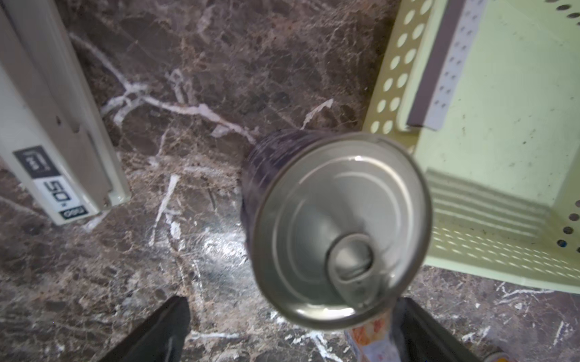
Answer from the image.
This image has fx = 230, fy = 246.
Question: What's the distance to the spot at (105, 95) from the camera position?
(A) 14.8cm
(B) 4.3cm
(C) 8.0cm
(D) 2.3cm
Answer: (A)

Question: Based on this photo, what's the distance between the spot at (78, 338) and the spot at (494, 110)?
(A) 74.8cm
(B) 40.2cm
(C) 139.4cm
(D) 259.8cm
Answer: (B)

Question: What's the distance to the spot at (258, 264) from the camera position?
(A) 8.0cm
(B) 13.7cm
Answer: (A)

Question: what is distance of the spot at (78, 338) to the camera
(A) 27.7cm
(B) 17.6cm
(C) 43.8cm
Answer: (B)

